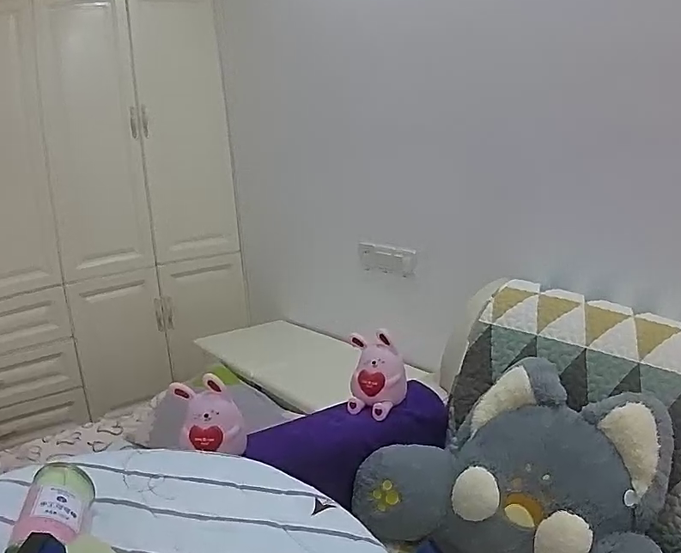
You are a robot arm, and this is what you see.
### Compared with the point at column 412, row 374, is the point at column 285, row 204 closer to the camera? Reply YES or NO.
NO

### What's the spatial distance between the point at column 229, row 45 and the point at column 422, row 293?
Somewhere around 1.39m.

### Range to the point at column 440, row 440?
I'd estimate 1.02m.

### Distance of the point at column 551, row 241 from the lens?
I'd say 1.11m.

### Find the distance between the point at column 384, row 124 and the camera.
1.49m.

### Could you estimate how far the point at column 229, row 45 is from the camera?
Its depth is about 2.10m.

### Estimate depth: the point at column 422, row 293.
Maybe 1.46m.

